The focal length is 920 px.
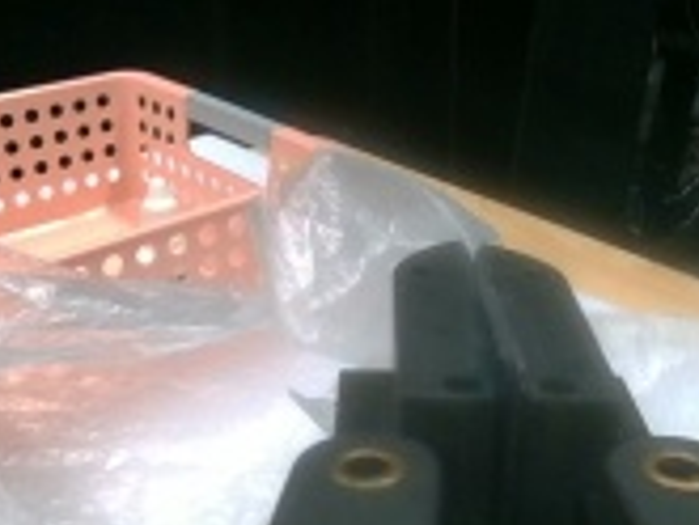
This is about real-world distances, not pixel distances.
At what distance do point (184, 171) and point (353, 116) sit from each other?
1087 mm

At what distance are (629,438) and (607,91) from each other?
1649 mm

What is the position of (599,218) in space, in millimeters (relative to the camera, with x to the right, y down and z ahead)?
(480, -85, 1748)

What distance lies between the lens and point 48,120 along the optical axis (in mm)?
541

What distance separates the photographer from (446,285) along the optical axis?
0.358ft

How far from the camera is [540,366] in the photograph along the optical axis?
84mm

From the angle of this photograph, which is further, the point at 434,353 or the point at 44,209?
the point at 44,209

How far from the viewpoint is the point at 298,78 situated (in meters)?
1.581

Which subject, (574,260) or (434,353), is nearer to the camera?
(434,353)

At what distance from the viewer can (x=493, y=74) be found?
1.583 metres

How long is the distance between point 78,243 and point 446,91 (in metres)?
1.140

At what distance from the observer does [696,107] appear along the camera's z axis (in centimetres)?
184.0

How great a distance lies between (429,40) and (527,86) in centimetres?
19.3

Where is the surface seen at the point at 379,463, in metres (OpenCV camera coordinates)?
(0.002, 0.016, 0.073)

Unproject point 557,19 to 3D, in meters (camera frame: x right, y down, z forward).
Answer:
(0.353, -0.412, 1.557)

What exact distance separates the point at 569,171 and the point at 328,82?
474 mm

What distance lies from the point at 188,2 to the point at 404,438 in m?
1.417

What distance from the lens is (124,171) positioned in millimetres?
582

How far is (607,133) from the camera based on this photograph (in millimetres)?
1671

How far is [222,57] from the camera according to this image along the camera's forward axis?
148.4cm
